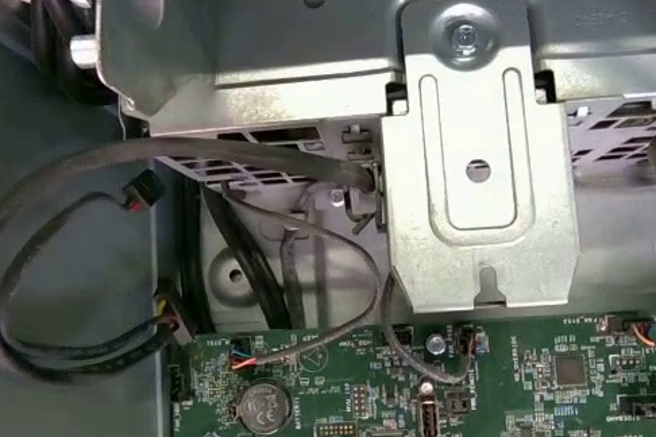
Q1. Not the length, the width: how wide is the coin battery in millimeters? A rough figure will do. Number only.
A1. 23

Q2. What's the range from the camera to the coin battery in millimeters? A rough figure will do. Number only.
A2. 212

Q3. Please give distance of the coin battery at (263, 405) from the silver bracket at (477, 167). (in millimeters) A rough figure will do. Number only.
A3. 129

